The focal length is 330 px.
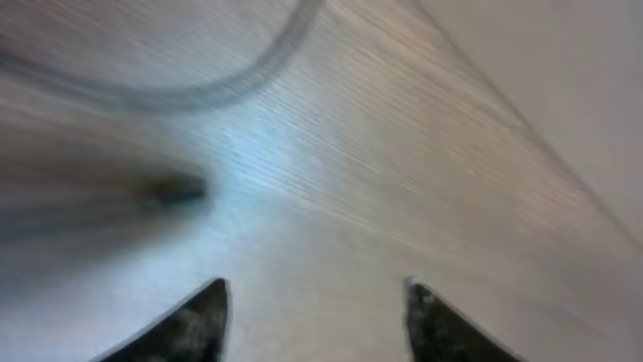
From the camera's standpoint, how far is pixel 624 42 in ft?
0.778

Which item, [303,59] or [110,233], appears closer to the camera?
[110,233]

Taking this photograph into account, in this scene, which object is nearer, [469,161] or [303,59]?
[303,59]

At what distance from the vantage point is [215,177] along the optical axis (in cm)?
18.1

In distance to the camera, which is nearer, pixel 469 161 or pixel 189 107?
pixel 189 107

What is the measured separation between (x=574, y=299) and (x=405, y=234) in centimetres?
39.8

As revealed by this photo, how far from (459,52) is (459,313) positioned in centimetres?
24.8

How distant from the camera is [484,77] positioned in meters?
0.285

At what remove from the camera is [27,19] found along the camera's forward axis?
131 mm

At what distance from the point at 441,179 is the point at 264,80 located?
17.3cm

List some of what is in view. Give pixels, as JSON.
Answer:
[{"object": "cable strand", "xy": [242, 74]}]

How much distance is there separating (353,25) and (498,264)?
11.60 inches

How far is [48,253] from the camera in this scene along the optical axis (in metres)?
0.148

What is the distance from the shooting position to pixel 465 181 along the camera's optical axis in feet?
0.975

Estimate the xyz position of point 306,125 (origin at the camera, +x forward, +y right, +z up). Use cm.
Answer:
(20.4, -1.0, 3.5)

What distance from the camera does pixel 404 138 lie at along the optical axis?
249mm

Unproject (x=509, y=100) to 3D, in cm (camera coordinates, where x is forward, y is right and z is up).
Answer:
(30.7, 17.7, 7.7)

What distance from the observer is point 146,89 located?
15.6 centimetres
